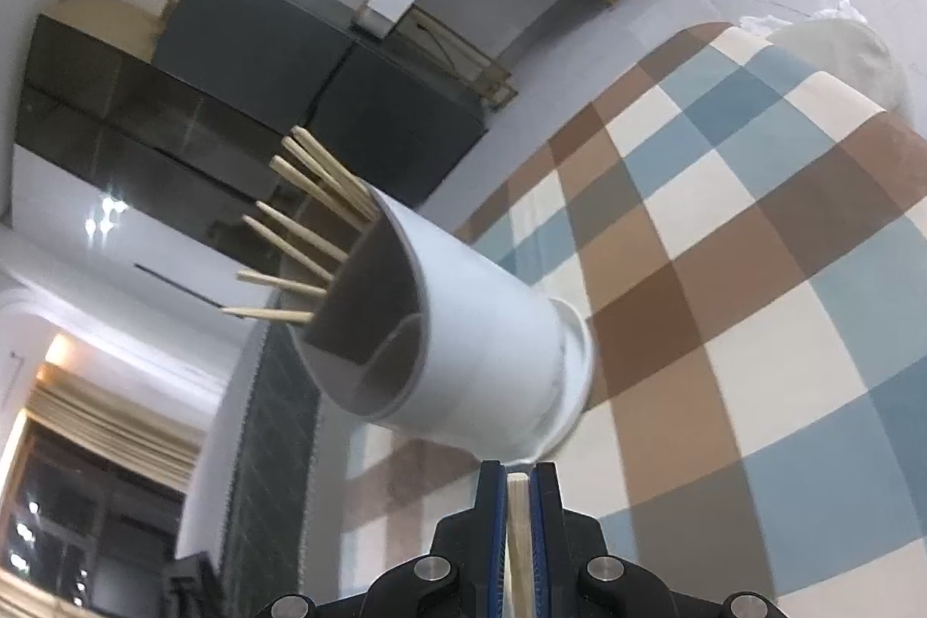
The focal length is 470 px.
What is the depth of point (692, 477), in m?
0.196
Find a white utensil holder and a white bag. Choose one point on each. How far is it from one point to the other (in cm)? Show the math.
White utensil holder: pixel (477, 330), depth ~ 21.7 cm
White bag: pixel (846, 44), depth ~ 36.0 cm
Difference in the image plane ~ 55.5 cm
Depth difference = 36.0 - 21.7 = 14.3 cm
Distance = sqrt(difference in the image plane**2 + depth difference**2) = sqrt(55.5**2 + 14.3**2) = 57.3 cm
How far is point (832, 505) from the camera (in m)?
0.143
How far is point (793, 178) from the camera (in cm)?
20.8
